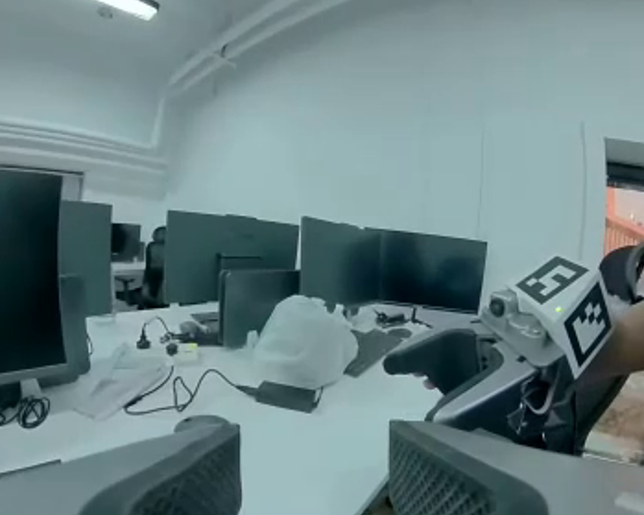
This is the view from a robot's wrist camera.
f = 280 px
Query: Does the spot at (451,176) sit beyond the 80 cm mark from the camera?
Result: yep
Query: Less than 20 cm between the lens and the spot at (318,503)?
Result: nope
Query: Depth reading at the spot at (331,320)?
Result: 68.7 cm
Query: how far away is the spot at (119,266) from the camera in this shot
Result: 276.1 cm
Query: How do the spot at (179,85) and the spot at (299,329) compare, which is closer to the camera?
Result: the spot at (299,329)
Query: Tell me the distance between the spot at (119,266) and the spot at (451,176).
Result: 333.4 cm
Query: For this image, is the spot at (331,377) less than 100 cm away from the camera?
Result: yep
